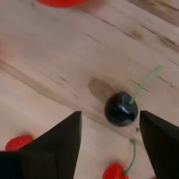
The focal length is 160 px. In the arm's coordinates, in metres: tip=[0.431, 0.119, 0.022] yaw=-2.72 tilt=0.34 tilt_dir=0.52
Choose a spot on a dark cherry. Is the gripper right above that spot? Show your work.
Dark cherry: pixel (121, 109)
Where the gripper would land: (117, 108)
Error right in the picture ≈ 0.003 m
Error up in the picture ≈ 0.000 m
Picture right, in the arm's axes = (cos(yaw), sin(yaw)) = (cos(-2.72), sin(-2.72)) = (-0.912, -0.409)
Picture up, in the arm's axes = (-sin(yaw), cos(yaw)) = (0.409, -0.912)
Move = error right × picture right + error up × picture up = 0.003 × (-0.912, -0.409) + 0.000 × (0.409, -0.912) = (-0.003, -0.001) m
Goal = tip + move = (0.431, 0.119) + (-0.003, -0.001) = (0.428, 0.118) m
Length of the move = √((-0.003)² + (-0.001)²) = 0.003 m
Lined up (within 0.02 m)? 0.003 < 0.02, so yes
